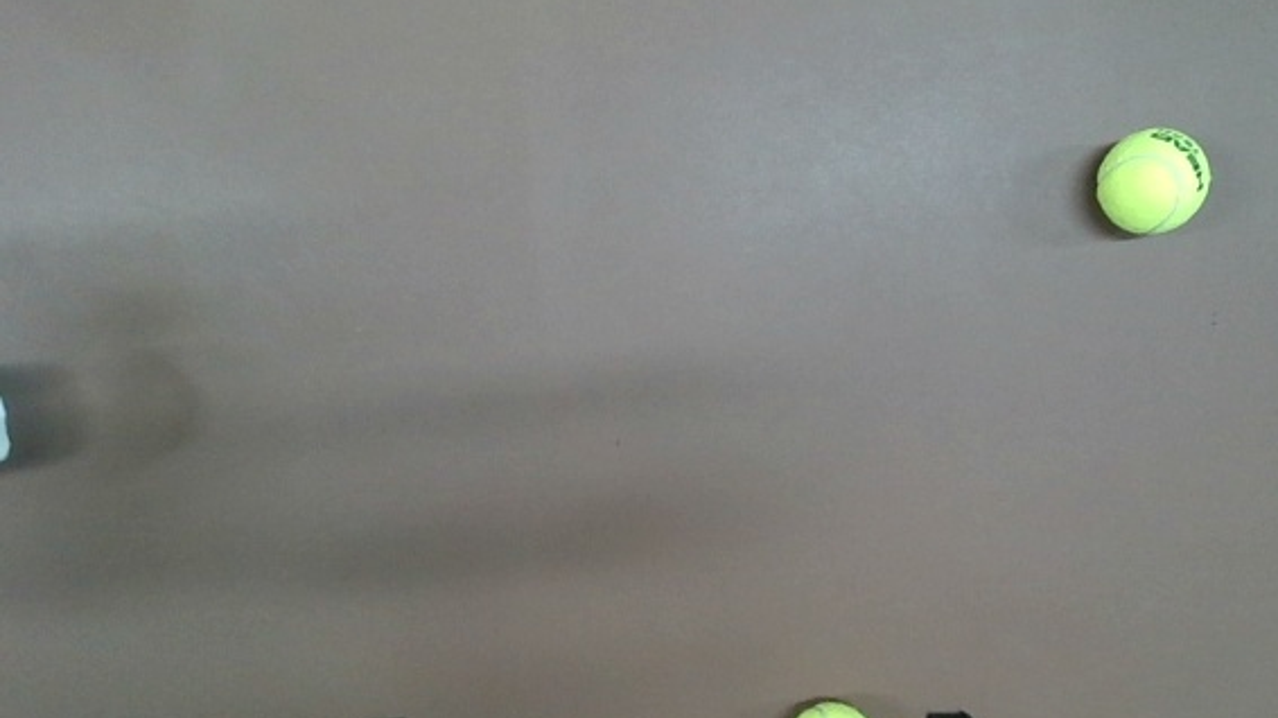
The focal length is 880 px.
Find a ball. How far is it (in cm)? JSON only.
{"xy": [1157, 168], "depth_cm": 54.3}
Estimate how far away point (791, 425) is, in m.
0.63
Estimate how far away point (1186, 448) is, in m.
0.63
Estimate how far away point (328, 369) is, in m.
0.62
